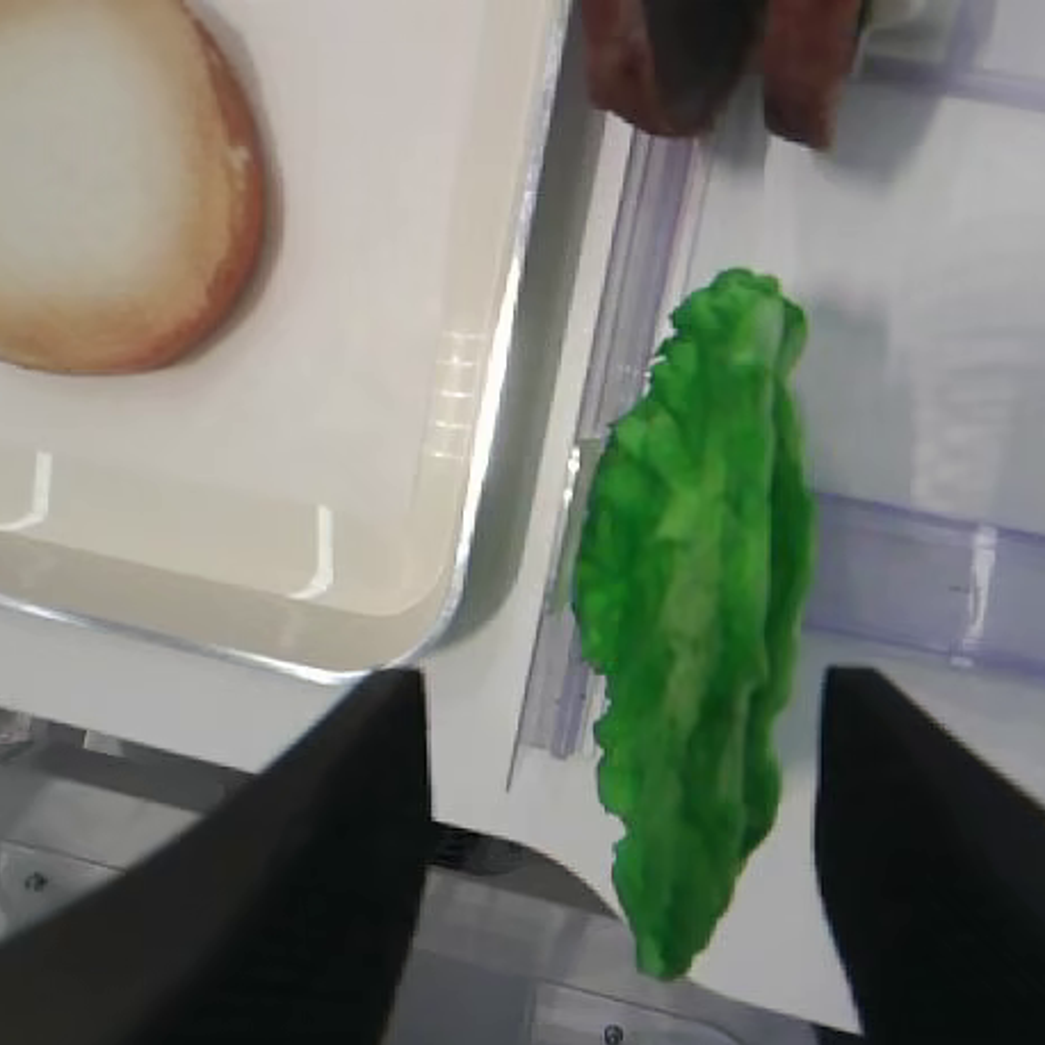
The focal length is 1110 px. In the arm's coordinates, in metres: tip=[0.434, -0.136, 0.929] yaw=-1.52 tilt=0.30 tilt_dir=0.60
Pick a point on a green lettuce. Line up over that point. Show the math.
Green lettuce: at (692, 594)
Where the gripper would land: (678, 619)
Error right in the image ≈ 0.001 m
Error up in the image ≈ 0.003 m
Image right, in the arm's axes = (cos(yaw), sin(yaw)) = (cos(-1.52), sin(-1.52)) = (0.051, -0.999)
Image up, in the arm's axes = (-sin(yaw), cos(yaw)) = (0.999, 0.051)
Move = error right * image right + error up * image up = 0.001 * (0.051, -0.999) + 0.003 * (0.999, 0.051) = (0.003, -0.001) m
Goal = tip + move = (0.434, -0.136) + (0.003, -0.001) = (0.437, -0.137) m
Distance to move = sqrt(0.003^2 + (-0.001)^2) = 0.003 m
Lined up before the move (within 0.02 m)? 0.003 < 0.02, so yes
